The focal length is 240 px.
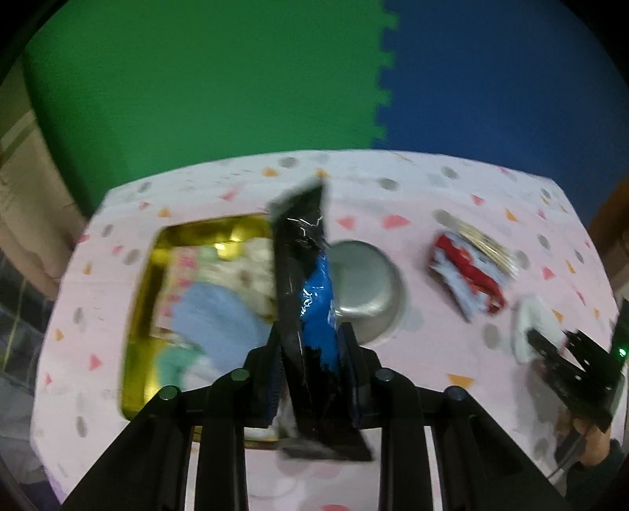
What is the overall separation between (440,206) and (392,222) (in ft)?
0.31

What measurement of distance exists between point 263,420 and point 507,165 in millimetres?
629

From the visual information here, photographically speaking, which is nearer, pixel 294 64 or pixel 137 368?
pixel 137 368

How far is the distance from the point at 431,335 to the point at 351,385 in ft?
0.64

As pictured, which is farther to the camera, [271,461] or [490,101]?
[490,101]

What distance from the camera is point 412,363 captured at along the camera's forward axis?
8.53 inches

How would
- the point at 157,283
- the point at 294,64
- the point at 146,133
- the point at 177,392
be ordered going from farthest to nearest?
1. the point at 146,133
2. the point at 294,64
3. the point at 157,283
4. the point at 177,392

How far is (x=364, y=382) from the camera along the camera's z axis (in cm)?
7.3

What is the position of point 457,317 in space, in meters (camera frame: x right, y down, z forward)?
(0.163, 0.057, 0.237)

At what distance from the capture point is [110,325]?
243mm

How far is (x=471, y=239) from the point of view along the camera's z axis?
258 millimetres

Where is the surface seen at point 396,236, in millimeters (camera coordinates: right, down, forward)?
(107, -40, 299)

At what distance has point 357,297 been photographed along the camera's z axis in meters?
0.21

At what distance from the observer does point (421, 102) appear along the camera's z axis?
1.051 feet

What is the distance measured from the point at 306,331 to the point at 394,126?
419 millimetres

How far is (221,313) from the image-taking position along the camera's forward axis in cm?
18.1

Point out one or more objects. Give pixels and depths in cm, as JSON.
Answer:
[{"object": "steel bowl", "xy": [363, 283], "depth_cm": 22.2}, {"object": "bench", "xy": [432, 188], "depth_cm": 34.6}, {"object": "gold-lined tin box", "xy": [142, 283], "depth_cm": 22.6}]

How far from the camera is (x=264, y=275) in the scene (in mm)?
233
